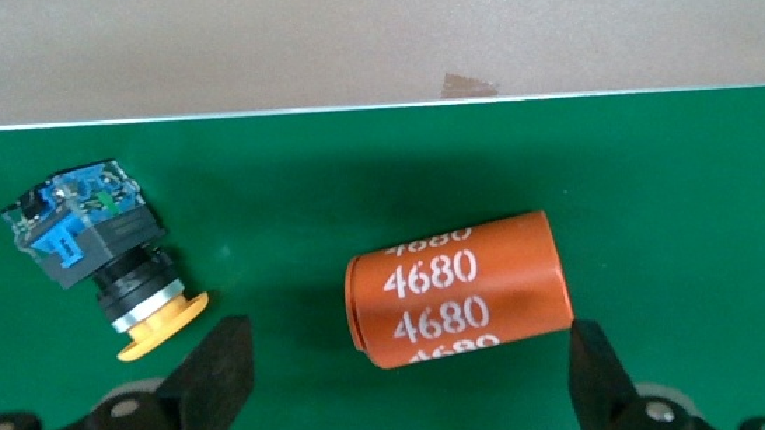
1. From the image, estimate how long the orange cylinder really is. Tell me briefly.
Around 7.9cm, longest side.
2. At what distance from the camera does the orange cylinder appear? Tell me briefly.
Approximately 19.4cm.
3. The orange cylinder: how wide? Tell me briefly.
Best guess: 4.3cm.
